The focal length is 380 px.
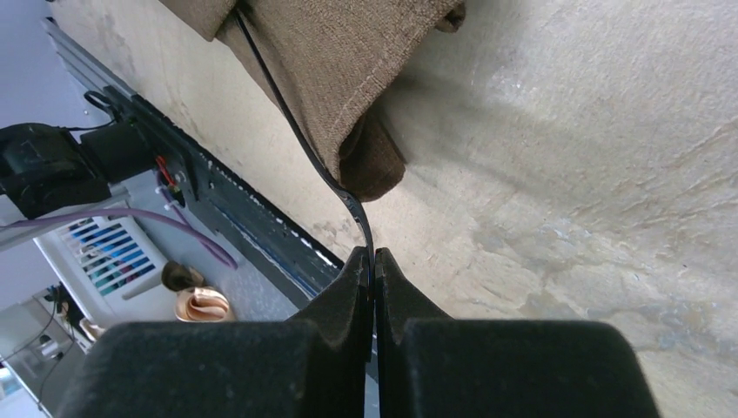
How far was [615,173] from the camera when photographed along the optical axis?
0.128 metres

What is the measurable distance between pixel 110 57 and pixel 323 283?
37.2 cm

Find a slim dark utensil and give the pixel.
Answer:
(296, 130)

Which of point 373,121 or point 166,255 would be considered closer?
point 373,121

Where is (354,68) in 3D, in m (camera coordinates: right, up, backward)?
(-0.008, 0.056, -0.145)

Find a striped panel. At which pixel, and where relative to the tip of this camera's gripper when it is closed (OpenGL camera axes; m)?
[113,252], offset (-0.518, -0.059, -0.590)

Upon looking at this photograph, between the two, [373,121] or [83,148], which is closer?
[373,121]

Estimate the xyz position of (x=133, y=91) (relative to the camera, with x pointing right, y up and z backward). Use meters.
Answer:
(-0.292, 0.149, -0.450)

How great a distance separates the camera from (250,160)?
12.47 inches

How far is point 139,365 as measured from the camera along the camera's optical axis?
3.2cm

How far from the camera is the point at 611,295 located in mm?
152

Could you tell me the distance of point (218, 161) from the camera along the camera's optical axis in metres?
0.373

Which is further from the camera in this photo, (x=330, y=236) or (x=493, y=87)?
(x=330, y=236)

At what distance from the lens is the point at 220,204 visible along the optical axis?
40.9cm

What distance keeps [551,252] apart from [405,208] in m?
0.080

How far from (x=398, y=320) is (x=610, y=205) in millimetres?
101

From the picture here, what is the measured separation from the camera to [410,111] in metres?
0.176

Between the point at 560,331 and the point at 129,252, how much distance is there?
0.876 metres

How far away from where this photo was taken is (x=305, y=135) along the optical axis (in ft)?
0.606
